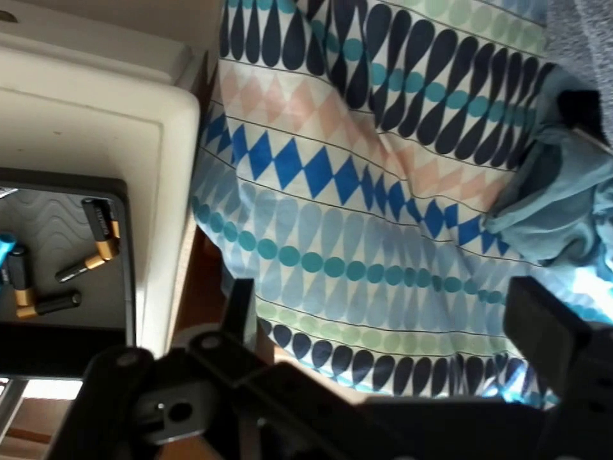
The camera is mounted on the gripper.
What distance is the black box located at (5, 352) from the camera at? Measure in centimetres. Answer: Around 39.4cm.
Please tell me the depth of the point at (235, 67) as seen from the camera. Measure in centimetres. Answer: Around 37.6cm.
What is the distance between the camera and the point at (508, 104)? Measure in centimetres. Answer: Around 38.8cm.
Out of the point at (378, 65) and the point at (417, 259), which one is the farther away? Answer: The point at (417, 259).
